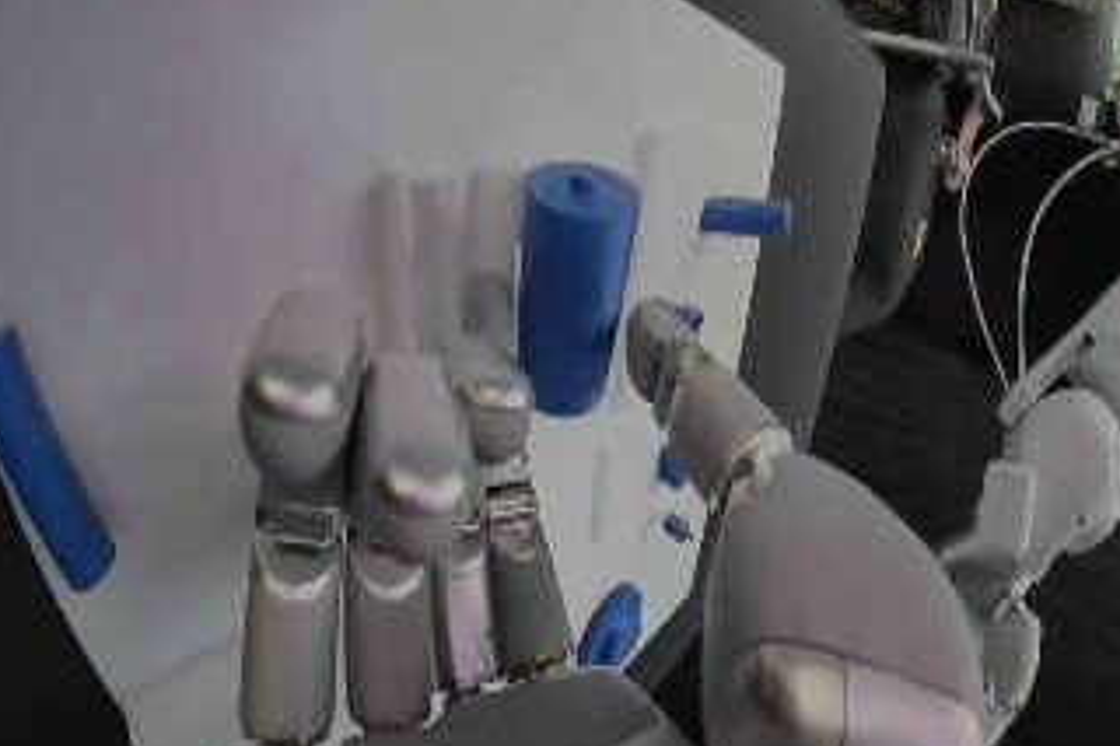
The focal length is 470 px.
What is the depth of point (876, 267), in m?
1.246
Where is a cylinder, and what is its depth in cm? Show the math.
Pixel: (579, 281)
Edges: (519, 288), (627, 292)
Size in the image = sqrt((627 - 519)^2 + (292 - 288)^2) = 108 px
Physical size: about 3.3 cm
Depth = focal length * physical size / size in the image = 470 * 3.3 / 108 = 14.4 cm
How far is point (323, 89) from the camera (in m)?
0.098
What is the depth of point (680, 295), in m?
0.244
